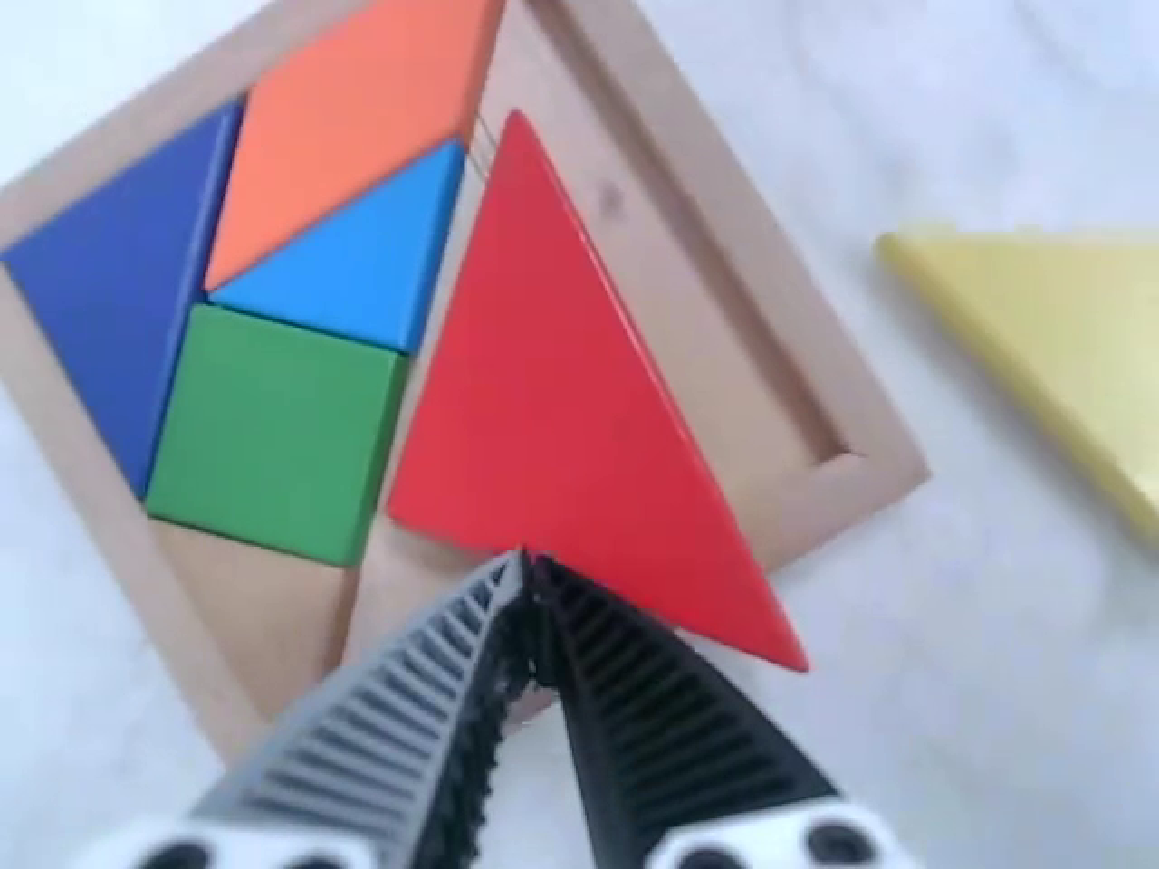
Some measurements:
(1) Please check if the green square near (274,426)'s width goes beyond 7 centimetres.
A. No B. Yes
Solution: A
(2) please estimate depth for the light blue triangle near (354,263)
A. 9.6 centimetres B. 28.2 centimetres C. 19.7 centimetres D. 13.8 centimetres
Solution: D
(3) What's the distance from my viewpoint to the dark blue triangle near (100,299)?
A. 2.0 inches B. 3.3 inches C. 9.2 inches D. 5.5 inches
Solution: D
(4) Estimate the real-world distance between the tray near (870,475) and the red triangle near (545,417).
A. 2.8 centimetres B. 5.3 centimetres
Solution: B
